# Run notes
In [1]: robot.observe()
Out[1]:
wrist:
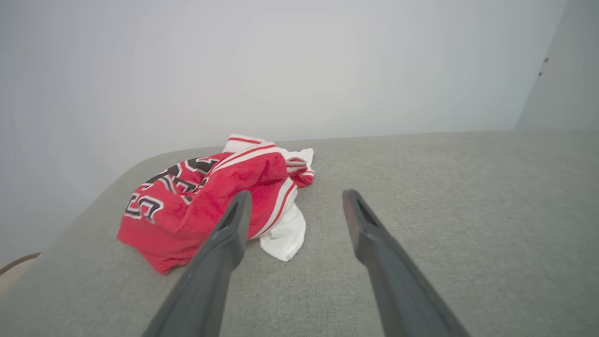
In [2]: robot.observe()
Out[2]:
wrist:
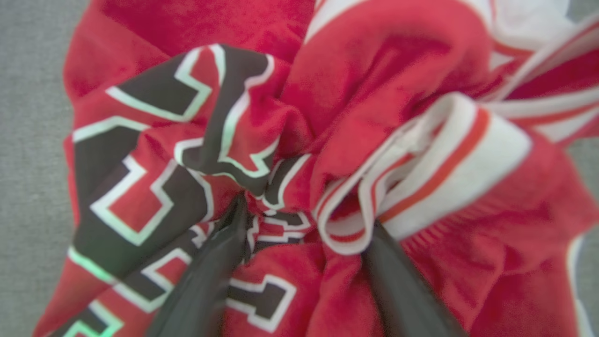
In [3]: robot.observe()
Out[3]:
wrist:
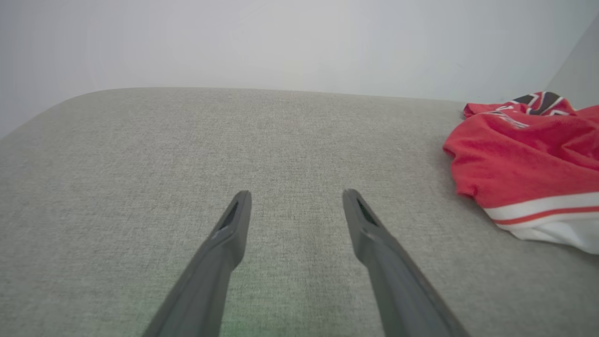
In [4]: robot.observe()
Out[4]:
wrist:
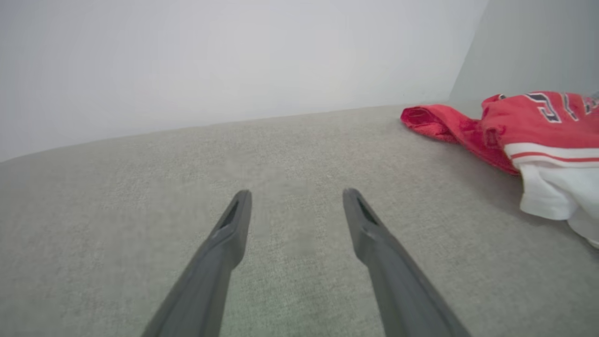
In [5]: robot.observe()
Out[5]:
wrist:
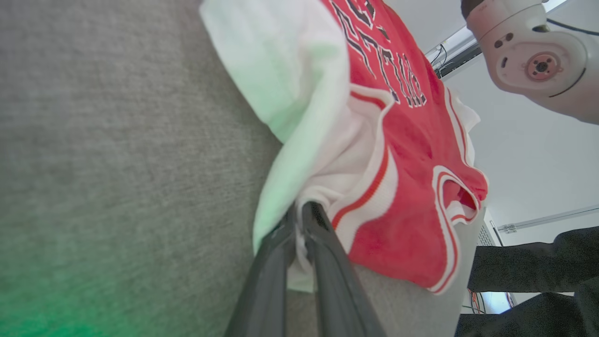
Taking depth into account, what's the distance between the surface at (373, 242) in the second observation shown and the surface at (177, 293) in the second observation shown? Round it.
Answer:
The distance is about 2 in.
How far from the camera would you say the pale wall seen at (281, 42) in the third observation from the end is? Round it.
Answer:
Maybe 18 in.
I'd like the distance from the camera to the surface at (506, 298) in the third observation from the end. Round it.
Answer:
About 5 in from the camera.
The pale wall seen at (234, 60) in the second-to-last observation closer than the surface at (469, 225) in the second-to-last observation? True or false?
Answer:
false
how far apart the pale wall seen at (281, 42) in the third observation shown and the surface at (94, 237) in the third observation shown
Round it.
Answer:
Approximately 18 in.
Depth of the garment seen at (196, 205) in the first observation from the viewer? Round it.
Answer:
The garment seen at (196, 205) in the first observation sits about 8 in away.
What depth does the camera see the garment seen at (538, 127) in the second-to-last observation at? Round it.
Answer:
It's about 8 in away.
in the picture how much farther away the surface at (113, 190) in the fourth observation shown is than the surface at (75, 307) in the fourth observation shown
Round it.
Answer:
I'd say 3 in.
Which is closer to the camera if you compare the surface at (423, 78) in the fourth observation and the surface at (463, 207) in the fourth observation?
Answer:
Looks like the surface at (463, 207) in the fourth observation.
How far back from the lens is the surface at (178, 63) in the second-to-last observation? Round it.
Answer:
Approximately 17 in.
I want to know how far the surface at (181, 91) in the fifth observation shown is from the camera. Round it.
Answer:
Approximately 3 in.
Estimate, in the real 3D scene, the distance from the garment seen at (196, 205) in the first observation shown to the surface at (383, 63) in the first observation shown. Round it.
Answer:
22 in or so.
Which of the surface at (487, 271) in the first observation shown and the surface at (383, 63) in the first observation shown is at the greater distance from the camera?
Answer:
That would be the surface at (383, 63) in the first observation shown.
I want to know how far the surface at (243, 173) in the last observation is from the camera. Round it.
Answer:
Around 3 in.
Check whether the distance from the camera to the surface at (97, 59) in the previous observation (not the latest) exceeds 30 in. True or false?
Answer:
false
